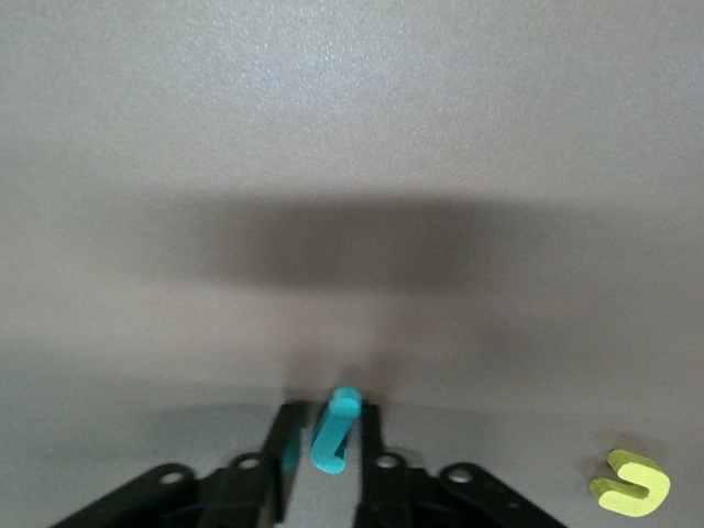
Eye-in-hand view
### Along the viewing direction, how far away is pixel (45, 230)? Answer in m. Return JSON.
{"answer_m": 0.138}

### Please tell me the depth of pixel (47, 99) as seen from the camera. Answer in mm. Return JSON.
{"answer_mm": 127}

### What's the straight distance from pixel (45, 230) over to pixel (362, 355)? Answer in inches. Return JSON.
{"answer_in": 4.5}

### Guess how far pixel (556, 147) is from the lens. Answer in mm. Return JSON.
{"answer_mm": 132}

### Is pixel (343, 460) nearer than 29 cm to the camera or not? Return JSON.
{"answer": true}

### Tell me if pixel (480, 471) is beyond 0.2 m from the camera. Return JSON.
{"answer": false}

